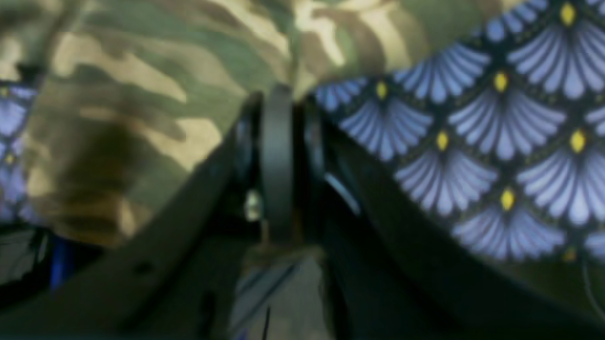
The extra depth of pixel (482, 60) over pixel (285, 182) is 30 millimetres.
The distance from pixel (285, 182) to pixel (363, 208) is 23 millimetres.
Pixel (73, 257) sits 260 millimetres from the camera.
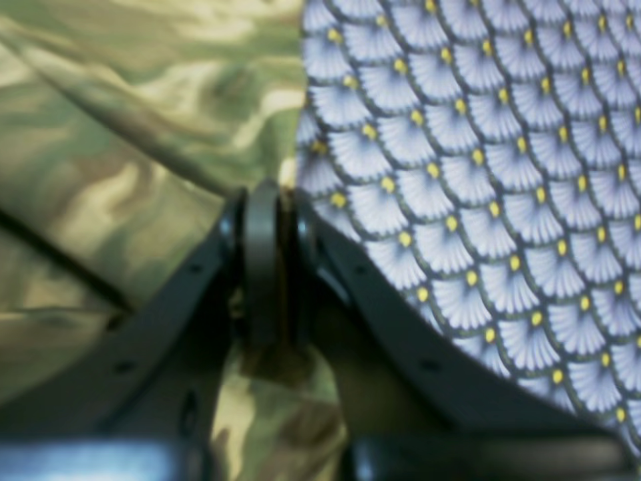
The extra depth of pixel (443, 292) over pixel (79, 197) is 56 millimetres.
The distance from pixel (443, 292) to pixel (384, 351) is 129 millimetres.
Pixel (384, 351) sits 63 millimetres from the camera.
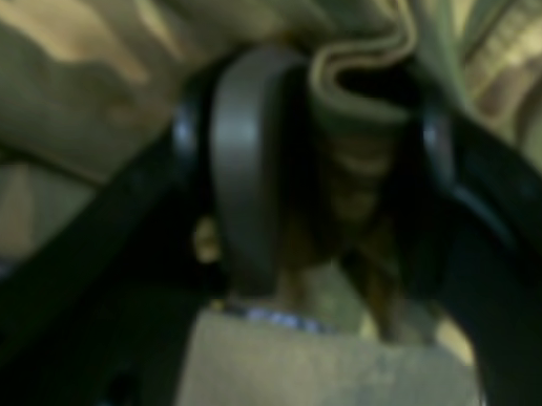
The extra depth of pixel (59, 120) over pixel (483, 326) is 24 millimetres.
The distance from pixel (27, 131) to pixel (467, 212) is 79 millimetres.
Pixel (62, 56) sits 101 millimetres from the camera.
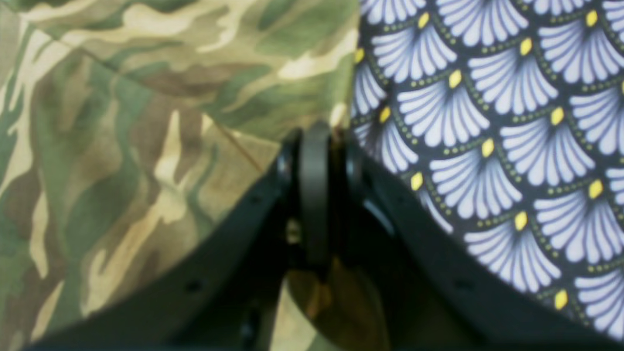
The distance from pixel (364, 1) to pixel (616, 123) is 100 millimetres.
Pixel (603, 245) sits 100 millimetres from the camera.
